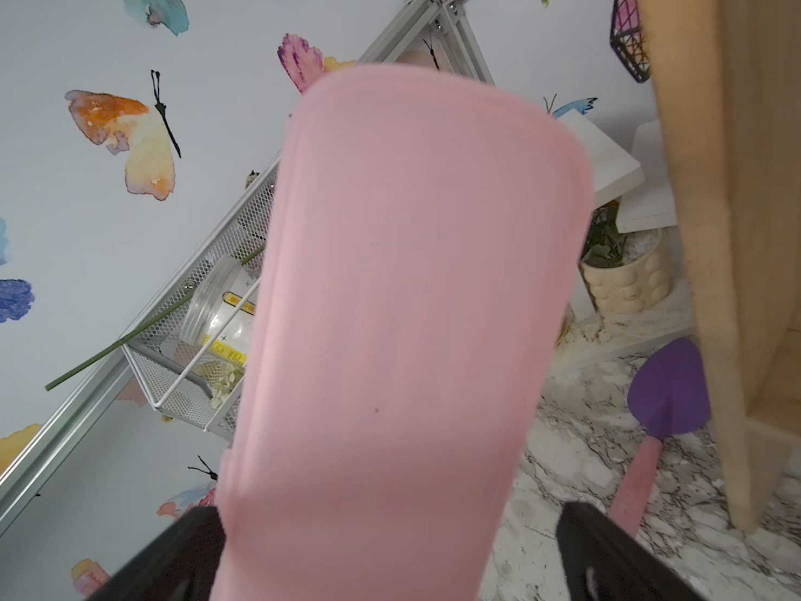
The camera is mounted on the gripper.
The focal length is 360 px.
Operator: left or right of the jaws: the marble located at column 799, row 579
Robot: right
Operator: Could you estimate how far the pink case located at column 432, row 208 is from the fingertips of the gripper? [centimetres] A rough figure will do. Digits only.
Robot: 8
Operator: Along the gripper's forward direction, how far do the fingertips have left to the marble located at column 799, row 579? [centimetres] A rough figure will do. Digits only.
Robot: 11
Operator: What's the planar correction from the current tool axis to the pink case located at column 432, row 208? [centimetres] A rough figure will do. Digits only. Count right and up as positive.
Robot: [1, 7]
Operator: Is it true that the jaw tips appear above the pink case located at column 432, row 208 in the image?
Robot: no
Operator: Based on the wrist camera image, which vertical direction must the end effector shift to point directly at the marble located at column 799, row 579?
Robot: down
